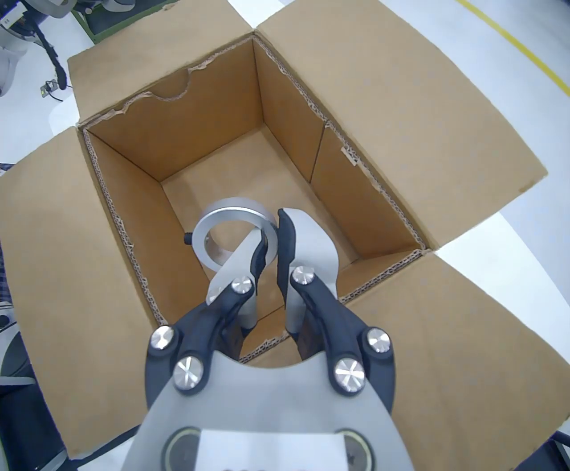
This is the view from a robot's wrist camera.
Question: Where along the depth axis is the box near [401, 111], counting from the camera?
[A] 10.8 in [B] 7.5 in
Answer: B

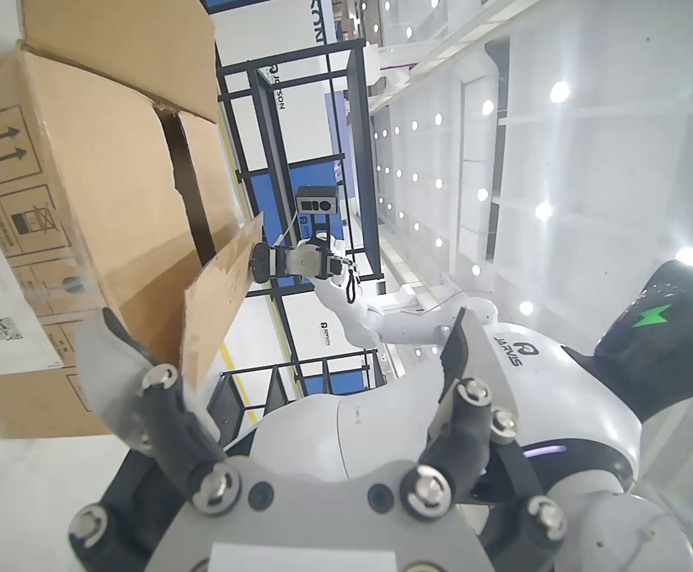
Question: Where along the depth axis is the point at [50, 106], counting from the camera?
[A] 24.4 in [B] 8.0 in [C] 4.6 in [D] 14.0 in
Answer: C

